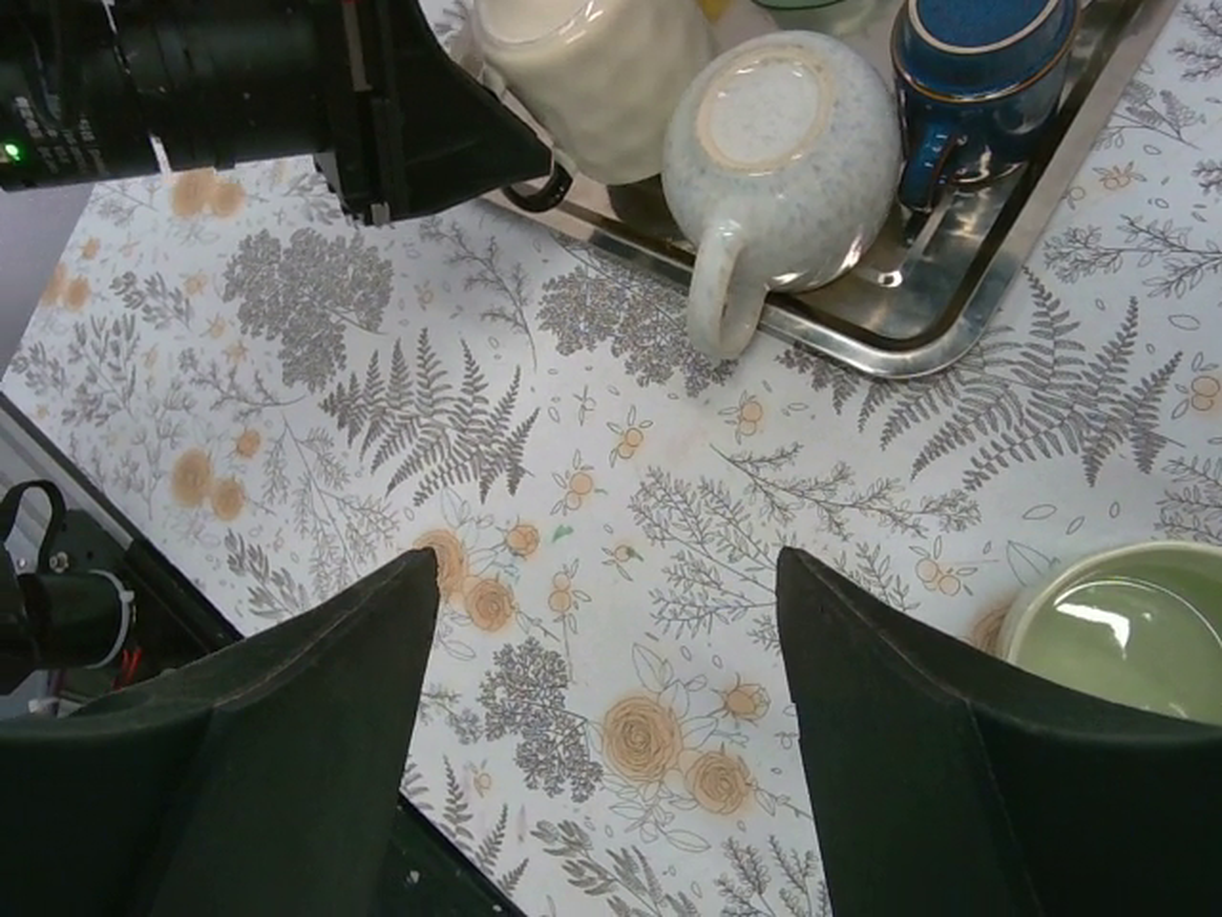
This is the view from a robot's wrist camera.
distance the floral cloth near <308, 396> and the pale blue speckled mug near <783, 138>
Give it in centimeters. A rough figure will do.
~33 cm
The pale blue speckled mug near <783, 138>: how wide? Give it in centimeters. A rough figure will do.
~9 cm
